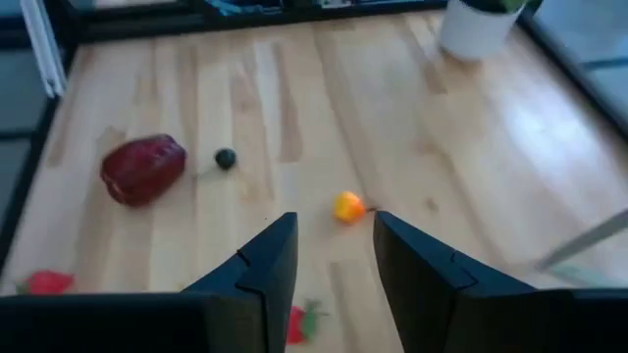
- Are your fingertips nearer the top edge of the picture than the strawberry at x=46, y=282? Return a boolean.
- True.
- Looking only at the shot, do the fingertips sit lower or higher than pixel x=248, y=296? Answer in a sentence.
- In the shot, the fingertips appear higher than pixel x=248, y=296.
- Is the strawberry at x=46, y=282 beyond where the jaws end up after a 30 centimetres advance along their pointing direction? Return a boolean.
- false
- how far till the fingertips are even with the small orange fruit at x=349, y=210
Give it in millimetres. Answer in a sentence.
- The small orange fruit at x=349, y=210 lies ahead of the gripper tips, along the gripper axis, by 199 millimetres.
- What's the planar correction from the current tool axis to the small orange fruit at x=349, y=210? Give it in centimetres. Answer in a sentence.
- To center the small orange fruit at x=349, y=210 on the tool axis, the gripper moves 2.7 centimetres right and 9.4 centimetres down.
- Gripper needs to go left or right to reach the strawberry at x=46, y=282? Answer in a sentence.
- Aligning the TCP with the strawberry at x=46, y=282 requires a shift to the left.
